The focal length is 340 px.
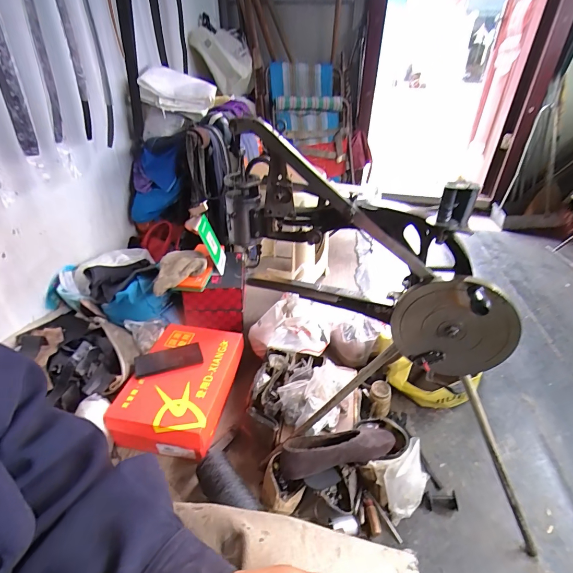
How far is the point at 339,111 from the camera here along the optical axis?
1676 mm

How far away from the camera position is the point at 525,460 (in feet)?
2.467

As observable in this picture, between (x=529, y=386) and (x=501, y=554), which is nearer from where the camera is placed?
(x=501, y=554)

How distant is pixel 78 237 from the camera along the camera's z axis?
0.964 metres

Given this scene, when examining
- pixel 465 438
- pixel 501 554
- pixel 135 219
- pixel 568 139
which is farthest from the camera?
pixel 568 139

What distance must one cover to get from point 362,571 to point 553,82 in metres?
1.713

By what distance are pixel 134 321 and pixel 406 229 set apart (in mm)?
713

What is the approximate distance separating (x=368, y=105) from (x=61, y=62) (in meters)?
1.162

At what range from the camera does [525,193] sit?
1.576 m

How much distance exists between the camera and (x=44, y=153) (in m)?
0.721

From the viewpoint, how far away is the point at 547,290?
1209 millimetres

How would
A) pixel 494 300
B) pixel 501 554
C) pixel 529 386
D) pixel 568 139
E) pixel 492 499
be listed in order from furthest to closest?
pixel 568 139
pixel 529 386
pixel 492 499
pixel 501 554
pixel 494 300

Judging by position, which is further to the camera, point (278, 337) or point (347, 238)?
point (347, 238)

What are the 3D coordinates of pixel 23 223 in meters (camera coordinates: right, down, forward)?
(-0.599, -0.143, 0.774)

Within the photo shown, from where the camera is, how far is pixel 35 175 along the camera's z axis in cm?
73.7

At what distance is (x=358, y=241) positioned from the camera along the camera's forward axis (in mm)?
1511

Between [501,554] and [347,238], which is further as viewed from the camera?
[347,238]

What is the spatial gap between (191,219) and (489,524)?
3.468ft

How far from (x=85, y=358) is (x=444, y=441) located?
2.798ft

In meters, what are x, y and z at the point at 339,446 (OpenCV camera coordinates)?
(0.099, 0.301, 0.638)

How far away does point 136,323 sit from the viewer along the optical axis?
34.69 inches

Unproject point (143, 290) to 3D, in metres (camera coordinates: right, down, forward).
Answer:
(-0.368, 0.010, 0.872)

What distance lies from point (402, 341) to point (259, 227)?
0.938 ft
